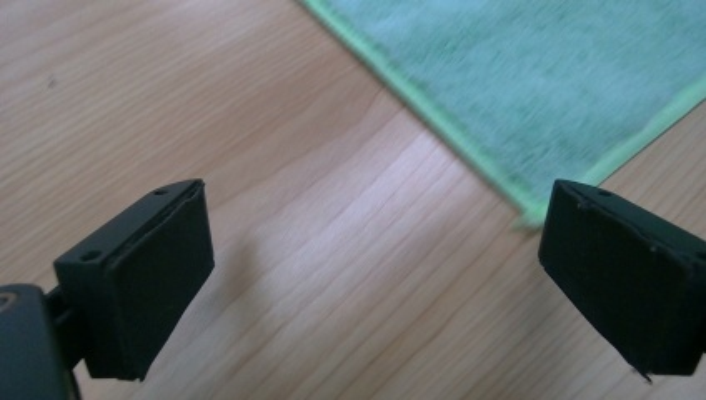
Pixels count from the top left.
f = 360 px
> I'd like to know the distance between pixel [447, 102] and the cloth seen at [533, 107]. Use millimetres.
31
> How long would a straight line from pixel [140, 327] to pixel [568, 240] be in millimetres?
90
> What's the distance to pixel [119, 175] from the camera position in millimetres?
121
> Compare the depth of the cloth seen at [533, 107] and pixel [568, 240]. Which is farther?
cloth seen at [533, 107]
> Pixel [140, 327] — depth in millimetres?
64
> How far from pixel [293, 184] is pixel [29, 142] in millimetres?
95
